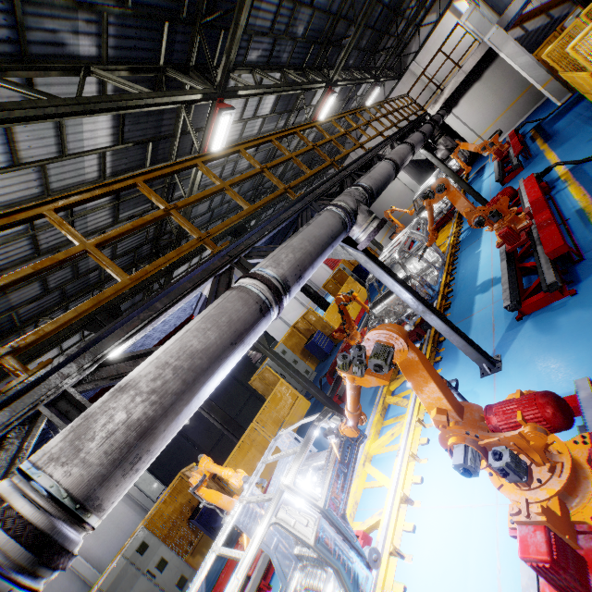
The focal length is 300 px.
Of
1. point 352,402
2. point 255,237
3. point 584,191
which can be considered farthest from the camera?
point 584,191

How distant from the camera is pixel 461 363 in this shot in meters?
5.59

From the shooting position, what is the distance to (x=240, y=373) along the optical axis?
17.8 meters

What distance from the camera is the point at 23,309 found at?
9016 mm

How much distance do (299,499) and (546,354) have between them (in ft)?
12.7

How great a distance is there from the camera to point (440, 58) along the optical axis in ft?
72.6

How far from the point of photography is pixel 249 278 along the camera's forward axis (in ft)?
8.79

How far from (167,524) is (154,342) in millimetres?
8599

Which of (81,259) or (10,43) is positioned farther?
(81,259)

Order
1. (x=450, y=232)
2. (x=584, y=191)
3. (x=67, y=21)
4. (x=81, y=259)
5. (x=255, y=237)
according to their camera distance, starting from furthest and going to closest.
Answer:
(x=450, y=232) > (x=81, y=259) > (x=584, y=191) > (x=67, y=21) > (x=255, y=237)

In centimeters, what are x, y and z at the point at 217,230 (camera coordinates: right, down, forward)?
(-94, -79, 357)

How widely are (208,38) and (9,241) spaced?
7003mm

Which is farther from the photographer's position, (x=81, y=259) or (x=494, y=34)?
(x=494, y=34)

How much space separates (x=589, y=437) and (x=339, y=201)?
12.0 feet

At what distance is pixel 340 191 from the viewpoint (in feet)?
21.3

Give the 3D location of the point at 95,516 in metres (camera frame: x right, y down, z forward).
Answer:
(-0.99, 1.09, 1.46)

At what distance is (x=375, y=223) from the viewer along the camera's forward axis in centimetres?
439

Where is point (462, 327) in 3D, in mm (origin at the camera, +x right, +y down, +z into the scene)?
(3604, 693, 6426)

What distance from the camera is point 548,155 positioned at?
9391 mm

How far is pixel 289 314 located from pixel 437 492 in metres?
31.2

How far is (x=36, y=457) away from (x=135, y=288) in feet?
37.8

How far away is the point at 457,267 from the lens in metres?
9.01

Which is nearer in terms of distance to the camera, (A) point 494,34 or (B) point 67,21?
(B) point 67,21
